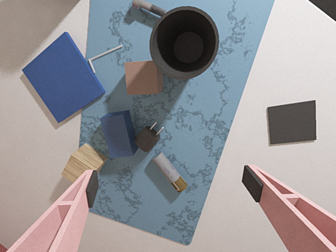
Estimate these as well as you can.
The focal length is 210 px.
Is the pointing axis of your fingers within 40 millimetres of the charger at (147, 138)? Nope
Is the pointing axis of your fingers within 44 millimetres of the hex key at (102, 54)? Nope
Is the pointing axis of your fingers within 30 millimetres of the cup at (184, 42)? Nope
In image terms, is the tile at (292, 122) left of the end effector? Nope
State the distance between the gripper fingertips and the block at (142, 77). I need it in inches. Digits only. 7.2
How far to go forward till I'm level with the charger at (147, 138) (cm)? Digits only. 19.2
